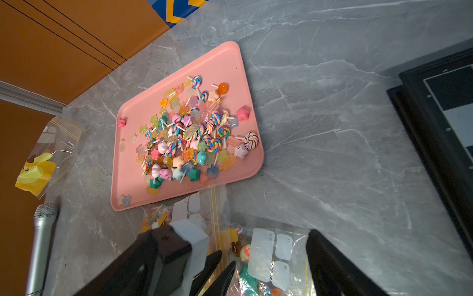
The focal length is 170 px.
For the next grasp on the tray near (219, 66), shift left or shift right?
Looks like left.
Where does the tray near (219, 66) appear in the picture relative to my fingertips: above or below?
The tray near (219, 66) appears above the fingertips in the picture.
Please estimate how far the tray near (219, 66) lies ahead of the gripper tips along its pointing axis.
12.9 inches or so.
